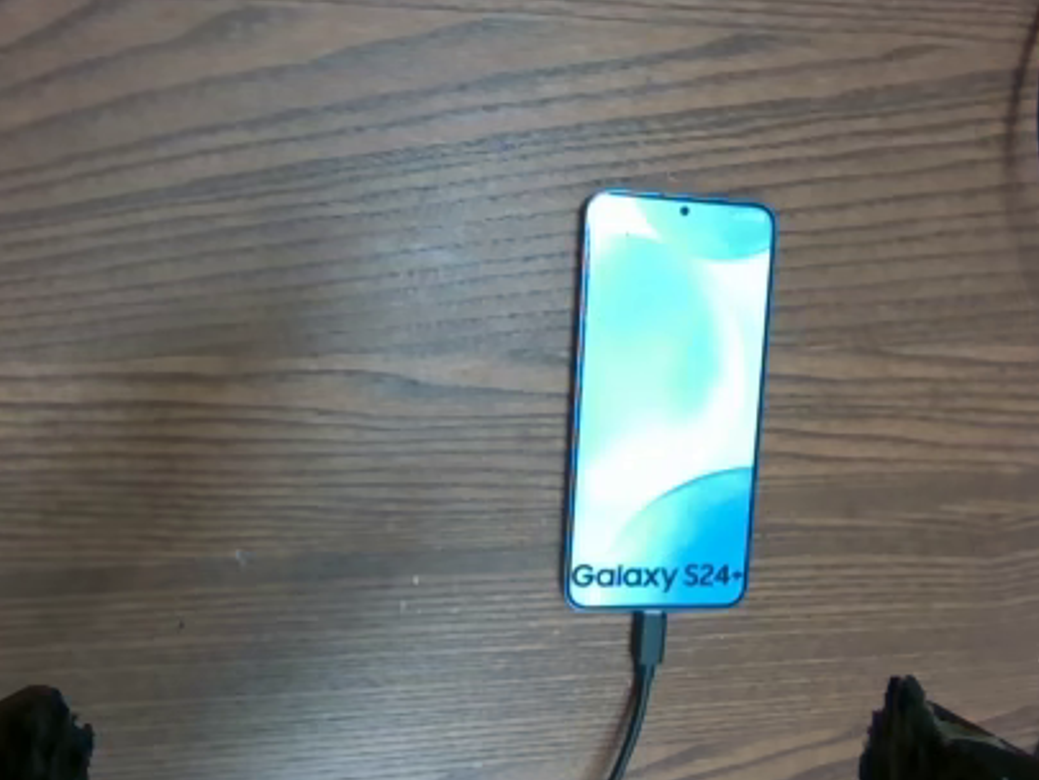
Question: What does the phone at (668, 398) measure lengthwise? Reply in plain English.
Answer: That's around 15.7 centimeters.

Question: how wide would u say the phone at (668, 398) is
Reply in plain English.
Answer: 7.4 centimeters or so.

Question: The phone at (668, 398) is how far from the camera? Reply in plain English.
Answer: Estimated at 31.8 centimeters.

